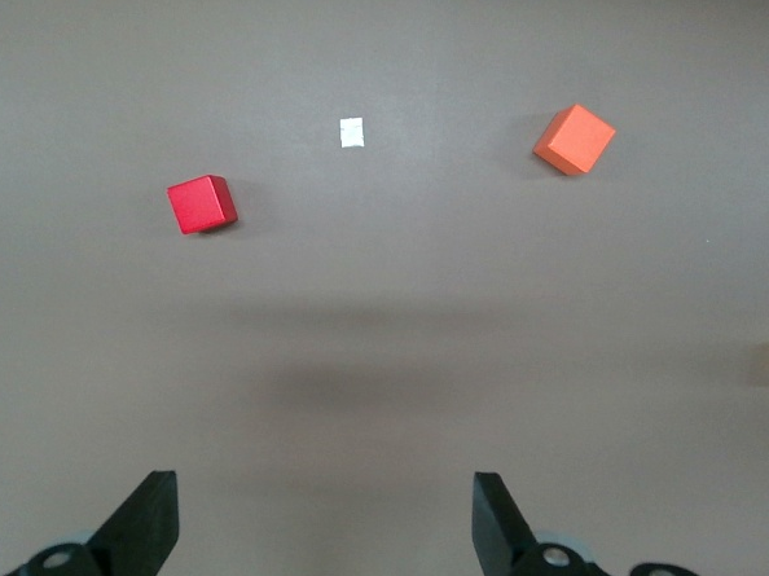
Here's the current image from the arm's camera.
Input: After a horizontal flip of the picture, which one should I tell a viewer is the rightmost, the small white tag seen at (350, 126) or the red block seen at (201, 201)?
Output: the red block
Input: Which way should the camera pan to push the red block seen at (201, 201) further from the centre of the view, right or left?
Output: right
